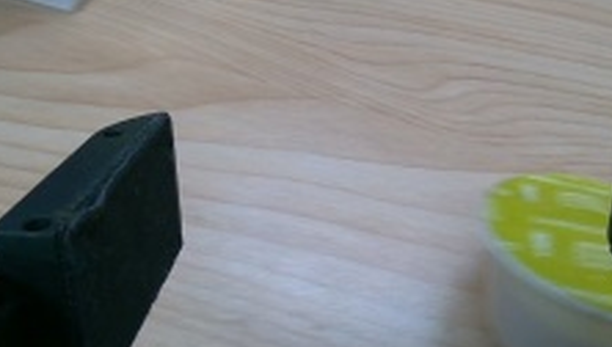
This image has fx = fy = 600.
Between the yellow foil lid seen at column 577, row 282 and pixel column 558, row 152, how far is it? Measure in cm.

~7.1 centimeters

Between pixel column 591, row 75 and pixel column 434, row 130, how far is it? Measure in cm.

~6.3 centimeters

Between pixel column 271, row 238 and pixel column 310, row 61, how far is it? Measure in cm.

~6.9 centimeters

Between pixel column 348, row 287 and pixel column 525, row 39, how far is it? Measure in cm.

~11.7 centimeters

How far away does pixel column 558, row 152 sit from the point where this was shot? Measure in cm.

~18.2 centimeters

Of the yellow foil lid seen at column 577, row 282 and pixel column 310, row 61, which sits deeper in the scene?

pixel column 310, row 61

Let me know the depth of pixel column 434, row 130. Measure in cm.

~18.8 centimeters

